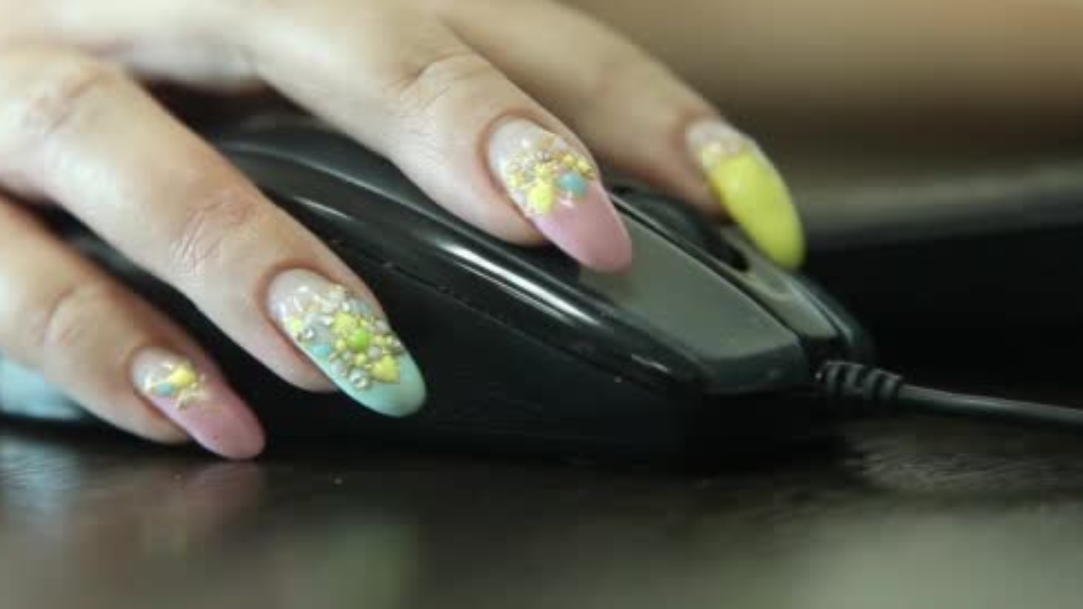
The distance from the camera to the black computer mouse at (x=528, y=325) comes out to 30.2cm.
